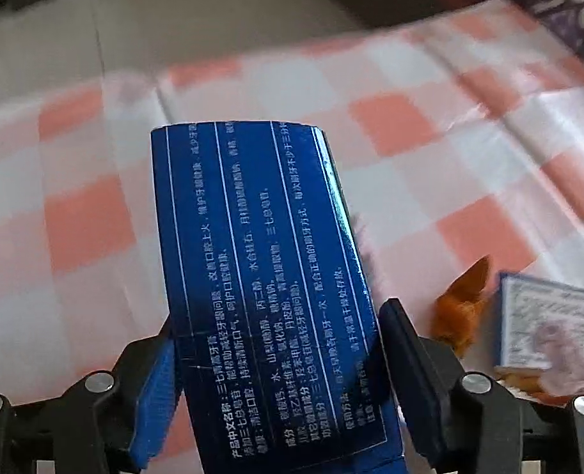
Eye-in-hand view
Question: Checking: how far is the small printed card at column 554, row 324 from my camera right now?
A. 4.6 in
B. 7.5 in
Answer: B

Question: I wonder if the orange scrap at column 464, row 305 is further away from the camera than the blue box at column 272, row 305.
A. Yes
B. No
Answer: A

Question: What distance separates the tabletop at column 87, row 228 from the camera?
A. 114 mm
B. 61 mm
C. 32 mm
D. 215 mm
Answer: D

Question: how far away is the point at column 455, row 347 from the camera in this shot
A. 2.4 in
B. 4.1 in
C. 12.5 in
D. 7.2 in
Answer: D

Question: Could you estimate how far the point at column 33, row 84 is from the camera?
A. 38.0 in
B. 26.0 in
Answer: B

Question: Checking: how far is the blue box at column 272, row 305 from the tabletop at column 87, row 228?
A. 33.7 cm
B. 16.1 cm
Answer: B

